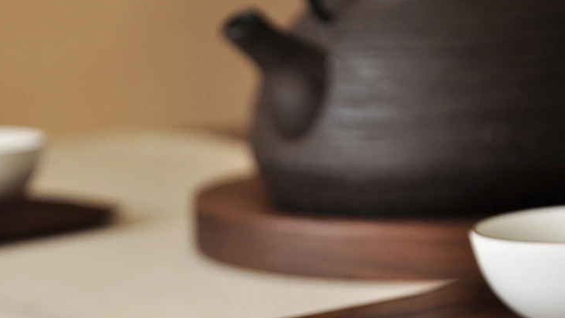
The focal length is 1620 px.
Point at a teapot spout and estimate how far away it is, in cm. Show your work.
Pixel: (284, 71)
Edge pixels: (246, 12), (313, 121)
Span in pixels = √((313 − 246)² + (121 − 12)²) = 128 px
Physical span ≈ 5.0 cm
Distance from the camera = focal length × physical span ÷ span in pixels = 1620 × 5.0 ÷ 128 = 63.3 cm
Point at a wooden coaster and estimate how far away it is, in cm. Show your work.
Pixel: (326, 239)
Edge pixels: (195, 218), (474, 260)
Span in pixels = √((474 − 195)² + (260 − 218)²) = 282 px
Physical span ≈ 11.0 cm
Distance from the camera = focal length × physical span ÷ span in pixels = 1620 × 11.0 ÷ 282 = 63.2 cm
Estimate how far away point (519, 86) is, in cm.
61.2
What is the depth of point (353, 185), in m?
0.625
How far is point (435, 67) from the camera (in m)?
0.610
